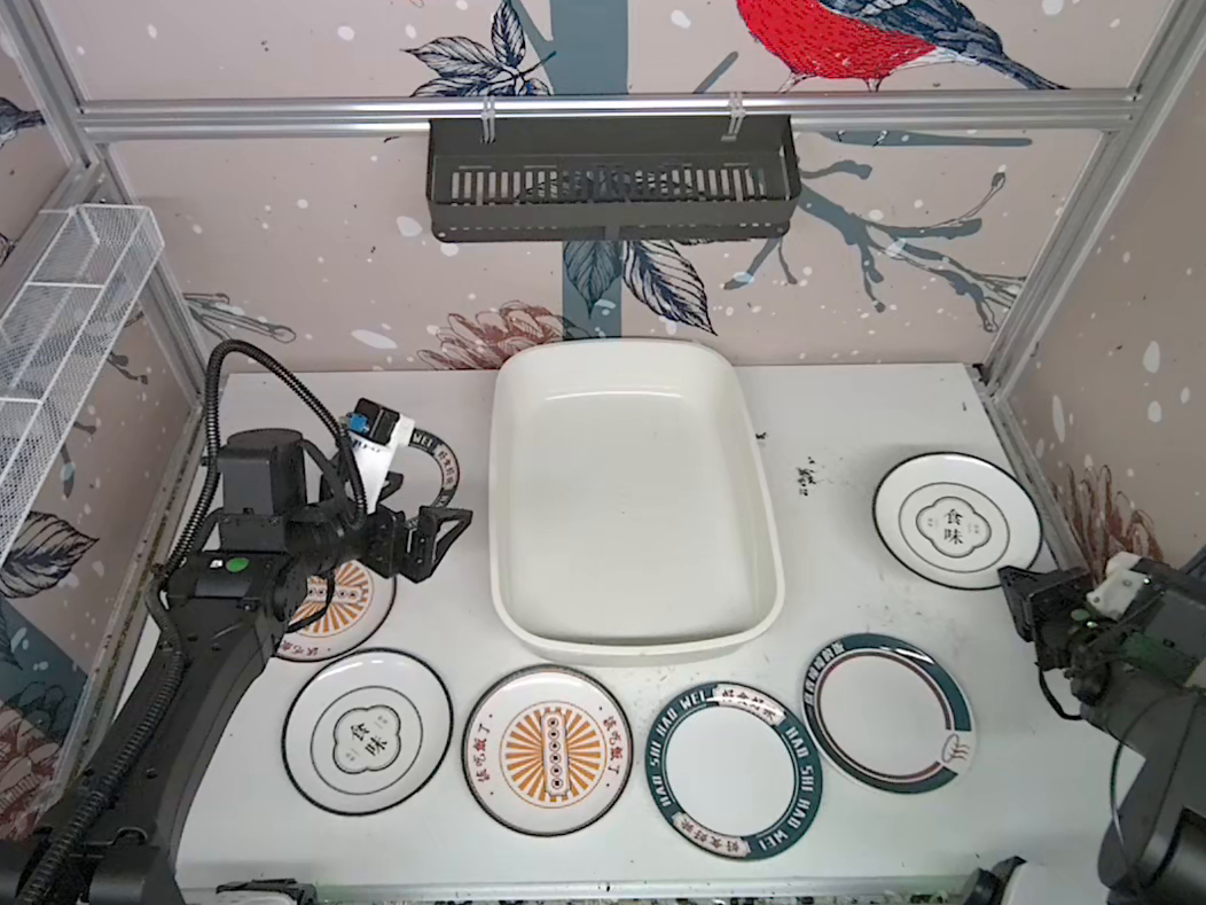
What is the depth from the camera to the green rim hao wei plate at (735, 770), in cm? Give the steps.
Real size ≈ 17.8 cm
Edges: (735, 680), (735, 860)
Size in the image = 860 - 680 = 180 px
Focal length ≈ 830 px
Distance from the camera = focal length · real size / size in the image = 830 · 17.8 / 180 = 82.1 cm
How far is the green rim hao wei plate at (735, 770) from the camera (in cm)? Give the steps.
Real size ≈ 18.1 cm
Edges: (647, 770), (823, 770)
Size in the image = 823 - 647 = 176 px
Distance from the camera = focal length · real size / size in the image = 830 · 18.1 / 176 = 85.4 cm
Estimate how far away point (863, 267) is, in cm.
114.9
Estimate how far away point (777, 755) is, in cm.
87.3
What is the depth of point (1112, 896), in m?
0.49
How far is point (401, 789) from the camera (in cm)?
84.8
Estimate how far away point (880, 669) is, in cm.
93.3
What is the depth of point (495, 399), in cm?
109.4
